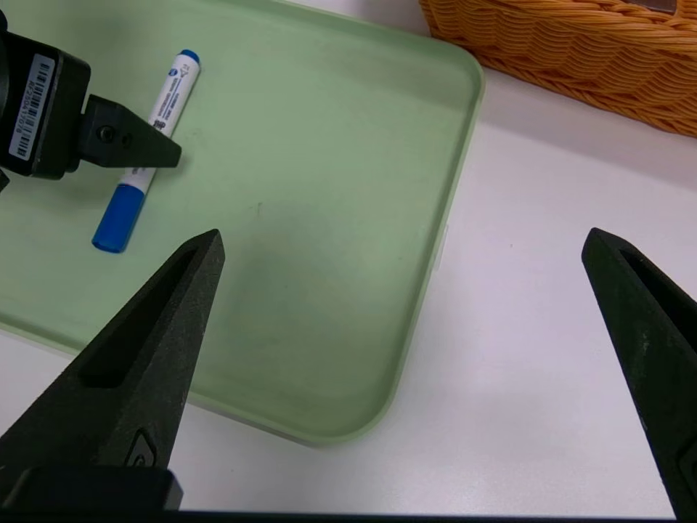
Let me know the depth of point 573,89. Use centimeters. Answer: 31 cm.
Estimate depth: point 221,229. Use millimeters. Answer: 283 mm.
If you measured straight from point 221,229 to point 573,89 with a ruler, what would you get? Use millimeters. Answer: 250 mm.
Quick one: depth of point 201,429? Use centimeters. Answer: 24 cm.
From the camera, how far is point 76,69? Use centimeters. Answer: 19 cm.
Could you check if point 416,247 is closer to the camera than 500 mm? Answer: Yes.
